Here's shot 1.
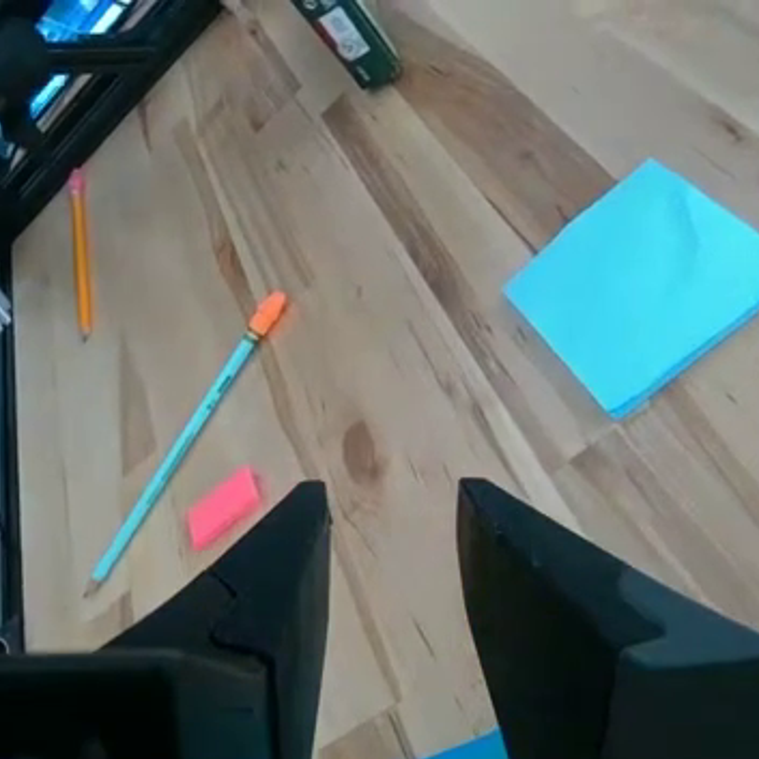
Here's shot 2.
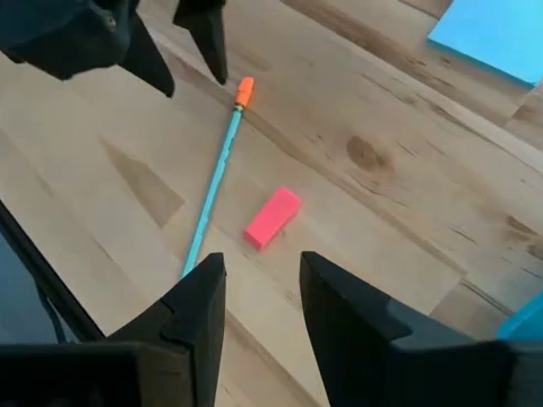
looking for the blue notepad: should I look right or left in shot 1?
Right
